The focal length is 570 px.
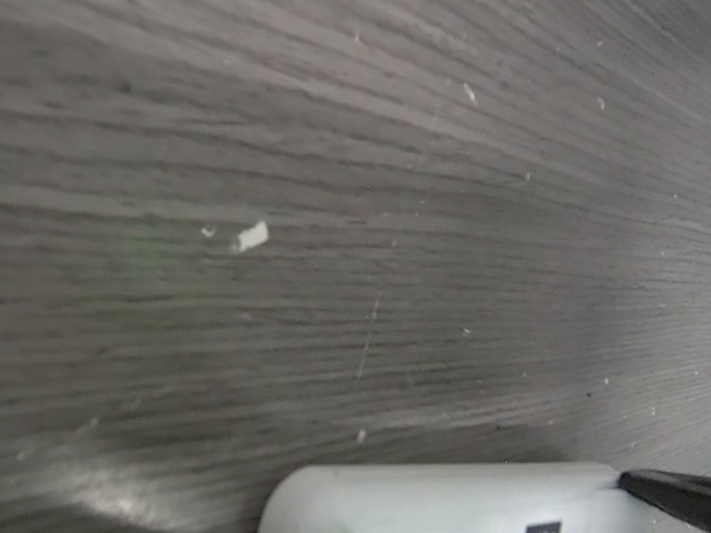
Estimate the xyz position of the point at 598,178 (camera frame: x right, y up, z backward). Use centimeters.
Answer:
(6.6, 2.3, -17.2)

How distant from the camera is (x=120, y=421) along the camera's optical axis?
0.08 meters

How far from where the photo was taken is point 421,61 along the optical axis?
4.47 inches

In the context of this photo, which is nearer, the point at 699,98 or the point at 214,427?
the point at 214,427

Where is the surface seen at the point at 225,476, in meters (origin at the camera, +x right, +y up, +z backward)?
(-0.022, -0.033, -0.092)

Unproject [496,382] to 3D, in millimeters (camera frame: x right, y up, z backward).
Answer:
(34, -27, -148)

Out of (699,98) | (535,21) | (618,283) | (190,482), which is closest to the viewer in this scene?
(190,482)

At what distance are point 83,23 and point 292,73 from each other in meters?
0.03

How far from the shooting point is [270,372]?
0.317 ft

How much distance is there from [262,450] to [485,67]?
0.09 meters

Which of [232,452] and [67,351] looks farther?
[232,452]

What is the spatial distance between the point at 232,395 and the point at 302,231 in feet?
0.09

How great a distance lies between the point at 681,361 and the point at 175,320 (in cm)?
22.6

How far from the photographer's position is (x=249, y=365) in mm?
93

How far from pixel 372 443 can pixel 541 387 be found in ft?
0.22

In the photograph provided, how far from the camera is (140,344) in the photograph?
7.9cm

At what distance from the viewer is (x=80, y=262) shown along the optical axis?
2.81 inches

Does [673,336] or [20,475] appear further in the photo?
[673,336]

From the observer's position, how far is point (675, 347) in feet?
0.78

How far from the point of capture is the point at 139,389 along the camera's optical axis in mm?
79

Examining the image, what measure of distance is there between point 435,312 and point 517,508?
4.3 cm

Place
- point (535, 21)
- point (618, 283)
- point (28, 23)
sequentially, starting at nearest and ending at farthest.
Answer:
point (28, 23)
point (535, 21)
point (618, 283)

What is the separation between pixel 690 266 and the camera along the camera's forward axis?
0.24 metres
